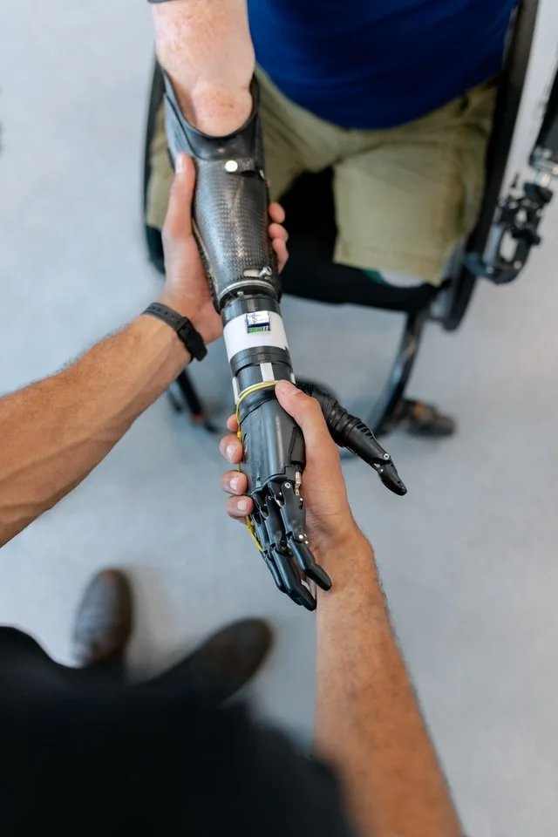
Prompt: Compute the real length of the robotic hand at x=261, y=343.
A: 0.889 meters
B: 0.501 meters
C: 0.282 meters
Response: B

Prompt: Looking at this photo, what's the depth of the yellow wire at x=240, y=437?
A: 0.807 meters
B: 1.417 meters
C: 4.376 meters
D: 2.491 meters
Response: A

